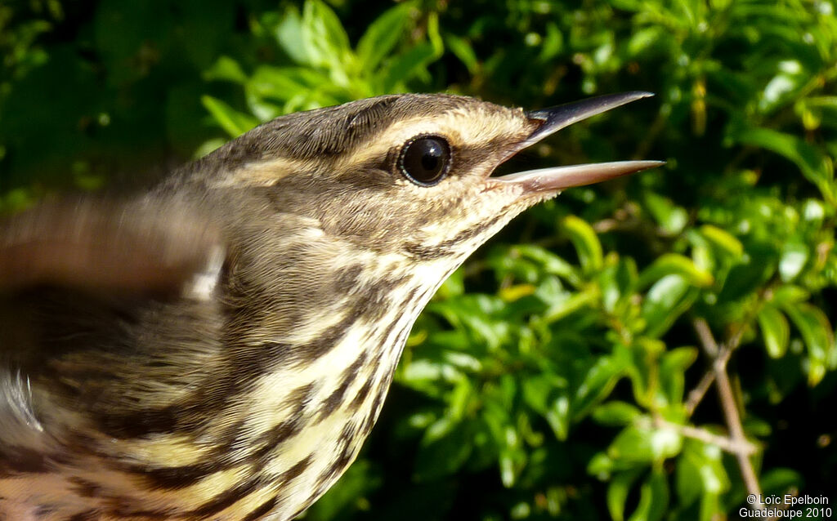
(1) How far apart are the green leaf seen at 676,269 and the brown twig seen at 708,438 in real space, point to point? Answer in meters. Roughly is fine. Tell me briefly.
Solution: Approximately 0.03 meters.
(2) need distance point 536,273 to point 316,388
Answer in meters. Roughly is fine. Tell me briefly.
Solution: Around 0.07 meters, point to point.
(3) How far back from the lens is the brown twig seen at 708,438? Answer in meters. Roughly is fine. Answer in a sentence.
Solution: That's 0.21 meters.
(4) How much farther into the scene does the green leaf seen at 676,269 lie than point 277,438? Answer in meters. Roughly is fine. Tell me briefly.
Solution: 0.05 meters behind.
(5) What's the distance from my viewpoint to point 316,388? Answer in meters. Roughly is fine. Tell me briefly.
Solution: Maybe 0.15 meters.
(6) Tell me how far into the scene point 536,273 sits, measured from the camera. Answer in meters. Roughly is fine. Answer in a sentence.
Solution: Its depth is about 0.21 meters.
